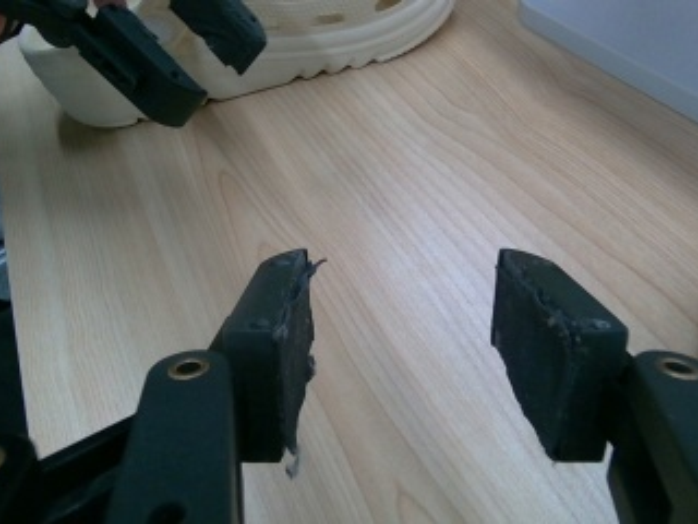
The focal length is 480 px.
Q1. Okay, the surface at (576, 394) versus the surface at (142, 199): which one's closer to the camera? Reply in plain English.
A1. That would be the surface at (576, 394).

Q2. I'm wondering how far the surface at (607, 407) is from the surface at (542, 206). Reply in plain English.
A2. It's about 6.1 inches.

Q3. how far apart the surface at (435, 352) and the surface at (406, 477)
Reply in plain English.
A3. Looks like 1.9 inches.

